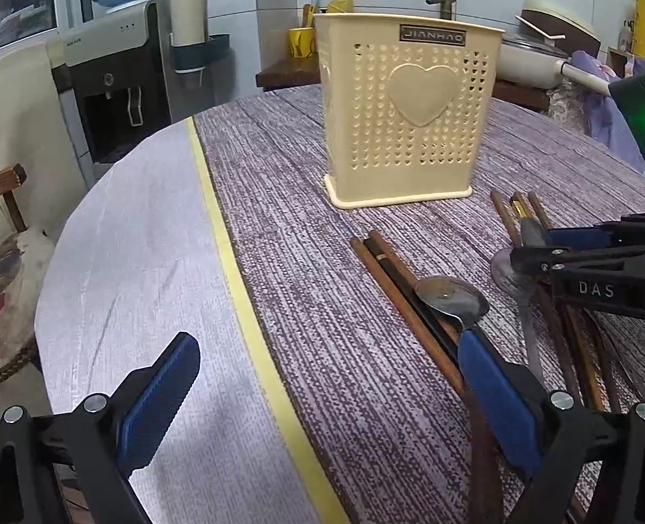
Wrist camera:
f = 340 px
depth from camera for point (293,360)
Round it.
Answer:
17 centimetres
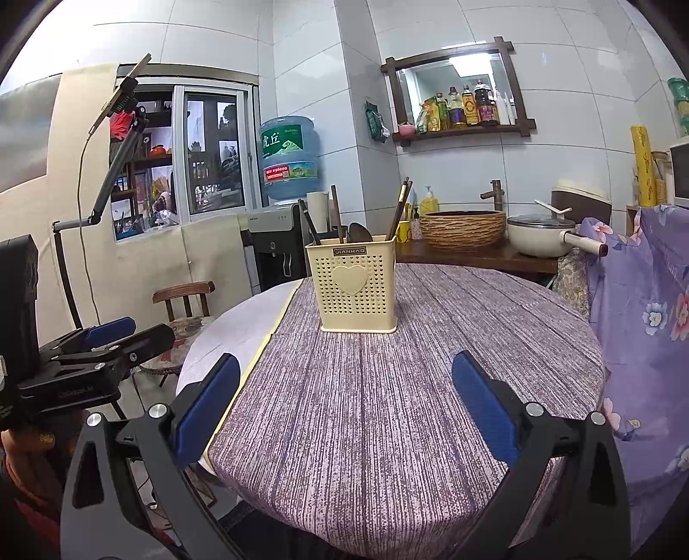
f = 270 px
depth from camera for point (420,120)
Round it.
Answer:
114 centimetres
